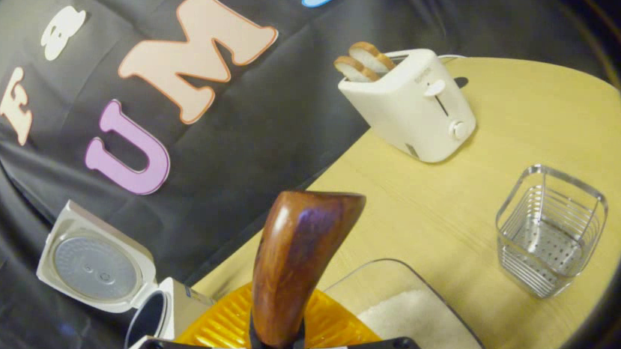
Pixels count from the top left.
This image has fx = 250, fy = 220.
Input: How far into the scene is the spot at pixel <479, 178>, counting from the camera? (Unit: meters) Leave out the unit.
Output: 0.297
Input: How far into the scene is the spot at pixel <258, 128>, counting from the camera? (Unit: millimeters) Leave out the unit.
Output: 613
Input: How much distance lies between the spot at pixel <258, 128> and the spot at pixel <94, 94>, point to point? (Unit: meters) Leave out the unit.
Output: 0.541
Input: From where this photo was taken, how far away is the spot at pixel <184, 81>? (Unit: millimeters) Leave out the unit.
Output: 525
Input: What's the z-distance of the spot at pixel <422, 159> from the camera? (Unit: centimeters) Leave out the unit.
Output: 38.0
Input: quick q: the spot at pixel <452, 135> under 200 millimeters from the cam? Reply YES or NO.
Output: NO.
